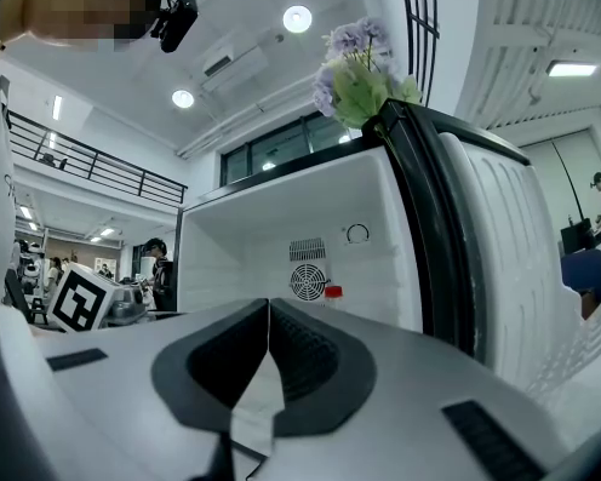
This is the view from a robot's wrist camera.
Could you figure out which of point [353, 200] and point [196, 122] is farther away?
Looking at point [353, 200] and point [196, 122], the one further back is point [196, 122].

Where along the depth axis is point [201, 124], counting from the camera in meters?
Point [201, 124] sits 4.00 meters from the camera.

What's the range from the camera to point [276, 133] in meters?
The distance from the camera to point [276, 133] is 4.07 meters.

What distance separates point [287, 56] from the camera in meters?
Point [287, 56] appears at a camera distance of 2.73 meters.

What distance separates point [355, 228] from the camera in meters?
Point [355, 228] lies at roughly 0.40 meters from the camera.

What is the depth value of point [234, 236] in meters?
From the lens, point [234, 236] is about 0.44 meters away.

